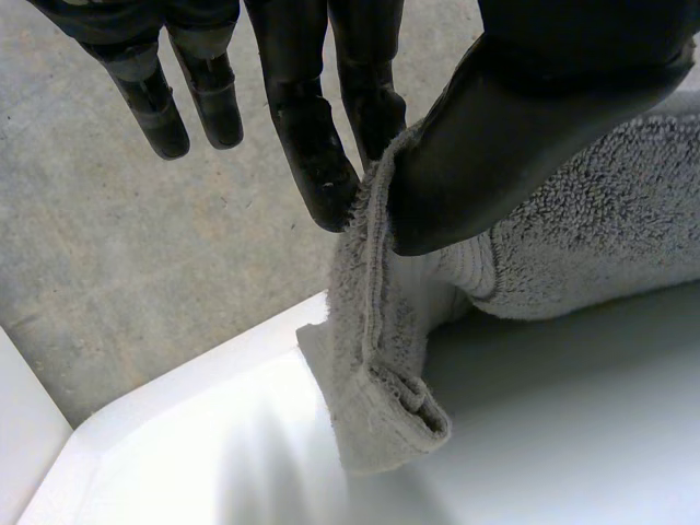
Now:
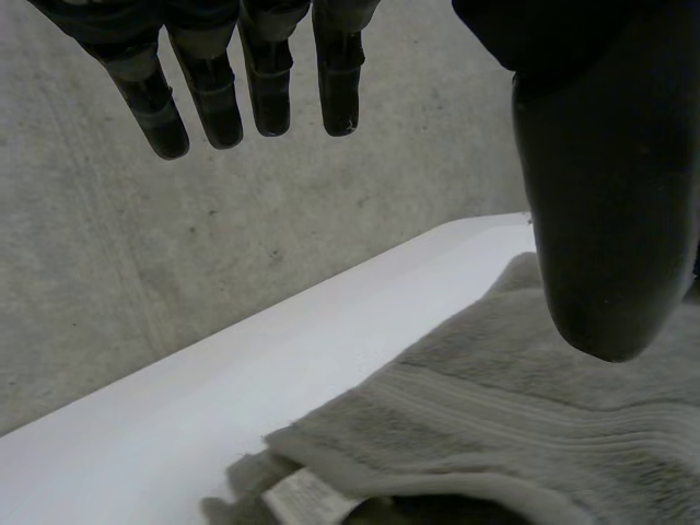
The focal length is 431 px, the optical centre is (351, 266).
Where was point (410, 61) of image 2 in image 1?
out of view
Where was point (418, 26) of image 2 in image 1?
out of view
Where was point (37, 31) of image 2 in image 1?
out of view
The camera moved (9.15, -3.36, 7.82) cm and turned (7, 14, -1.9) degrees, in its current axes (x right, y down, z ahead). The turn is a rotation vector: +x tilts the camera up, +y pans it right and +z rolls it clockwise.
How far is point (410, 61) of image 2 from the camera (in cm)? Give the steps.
Same point in image 1: out of view, so can't triangulate
Estimated depth ≈ 73.2 cm
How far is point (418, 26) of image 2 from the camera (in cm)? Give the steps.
Same point in image 1: out of view, so can't triangulate
Estimated depth ≈ 73.9 cm
